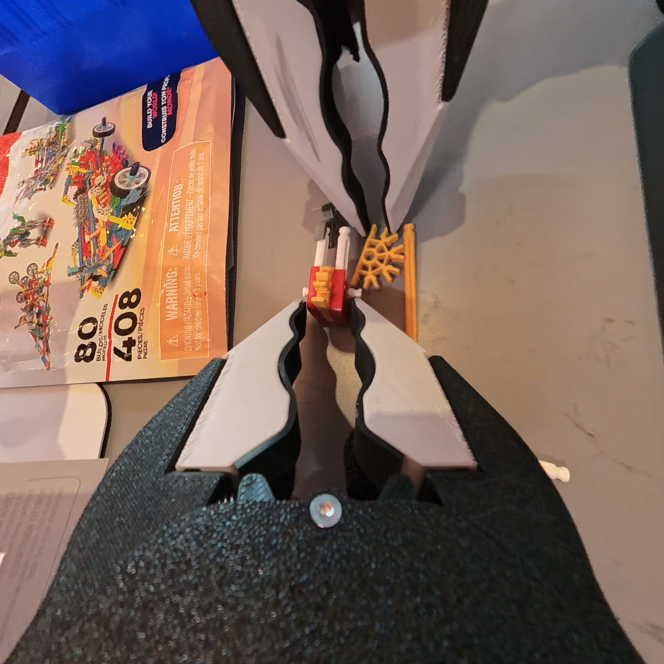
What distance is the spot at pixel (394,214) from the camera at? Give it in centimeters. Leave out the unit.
13.9

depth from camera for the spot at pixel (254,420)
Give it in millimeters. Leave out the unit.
73

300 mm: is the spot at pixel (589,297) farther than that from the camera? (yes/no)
No.

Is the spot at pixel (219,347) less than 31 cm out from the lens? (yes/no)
Yes.

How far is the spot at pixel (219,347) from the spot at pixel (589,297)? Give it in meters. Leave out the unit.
0.197

